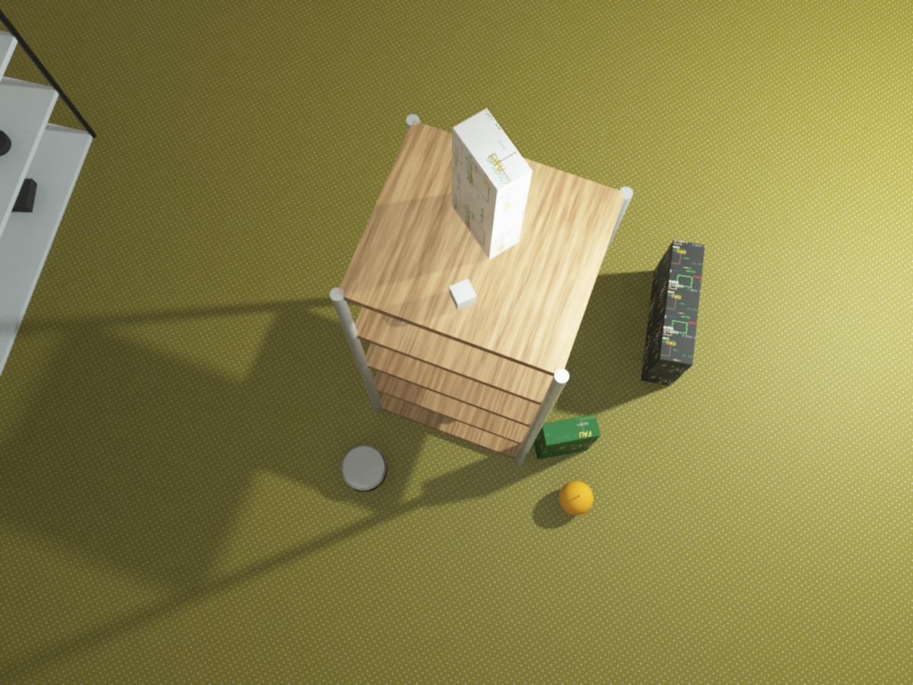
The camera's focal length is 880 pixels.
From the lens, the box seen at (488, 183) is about 0.897 m away.
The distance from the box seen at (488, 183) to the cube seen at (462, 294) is 0.171 m.
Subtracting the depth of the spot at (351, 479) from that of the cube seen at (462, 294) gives -0.593 m.
